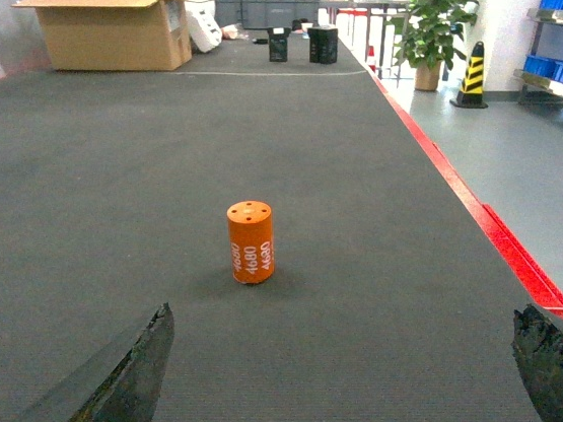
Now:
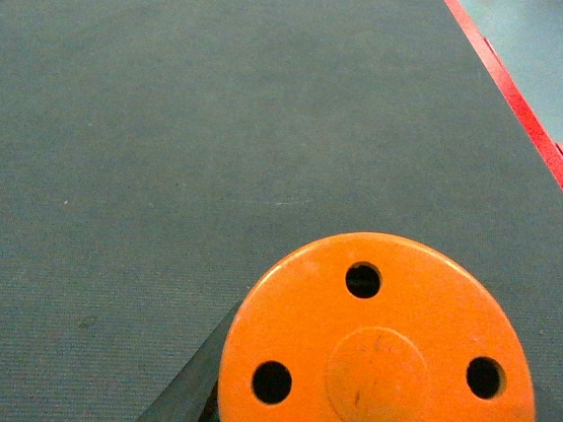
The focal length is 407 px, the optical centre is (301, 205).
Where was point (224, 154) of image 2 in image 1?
hidden
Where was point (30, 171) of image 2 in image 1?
[106, 239]
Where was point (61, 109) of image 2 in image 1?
[124, 204]
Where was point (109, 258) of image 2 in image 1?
[159, 282]
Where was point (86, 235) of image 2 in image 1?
[144, 271]
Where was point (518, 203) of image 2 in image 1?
[449, 240]
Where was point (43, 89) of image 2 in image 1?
[111, 193]
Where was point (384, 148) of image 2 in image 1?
[351, 214]
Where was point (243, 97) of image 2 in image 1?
[250, 190]
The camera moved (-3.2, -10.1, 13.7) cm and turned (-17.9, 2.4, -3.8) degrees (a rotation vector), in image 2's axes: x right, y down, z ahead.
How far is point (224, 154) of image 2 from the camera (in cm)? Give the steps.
Same point in image 1: hidden, so can't triangulate
Estimated depth: about 37.7 cm
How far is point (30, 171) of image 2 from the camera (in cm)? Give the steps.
Same point in image 1: (106, 239)
Lens distortion: small
With the camera's turn undone = (106, 239) rotated by (17.9, -2.4, 3.8) degrees = (81, 95)
Disparity in y = 95 - 171 = -76 px
Pixels from centre = 95 - 205 = -110 px
Depth = (focal length * move down - pixels from centre * move ahead) / disparity = (407 * (-10.1) - (-110) * 13.7) / (-76) = (-4110.7 - (-1507)) / (-76) = -2603.7 / (-76) = 34.3 cm
